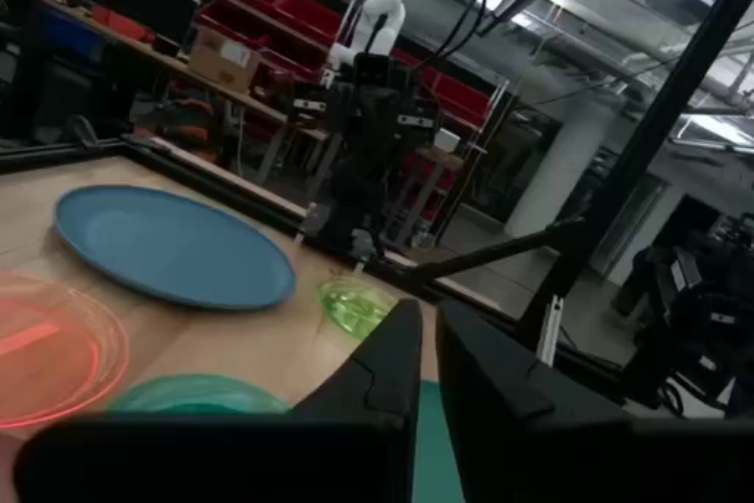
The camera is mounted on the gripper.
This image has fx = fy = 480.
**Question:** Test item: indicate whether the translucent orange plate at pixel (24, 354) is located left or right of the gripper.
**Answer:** left

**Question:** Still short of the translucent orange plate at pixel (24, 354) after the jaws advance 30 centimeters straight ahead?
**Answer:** no

